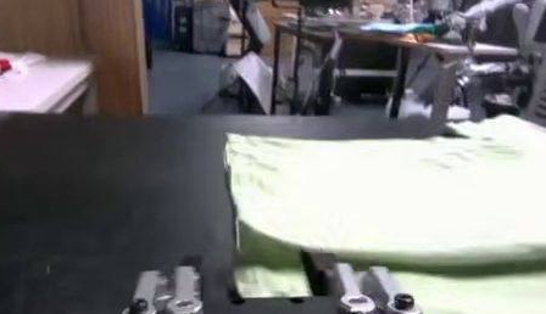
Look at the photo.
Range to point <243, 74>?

3174 mm

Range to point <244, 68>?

3214 mm

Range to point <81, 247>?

280 mm

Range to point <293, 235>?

274 mm

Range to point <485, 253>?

283 mm

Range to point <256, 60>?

3459 mm

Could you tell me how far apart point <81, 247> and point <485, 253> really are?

285 mm

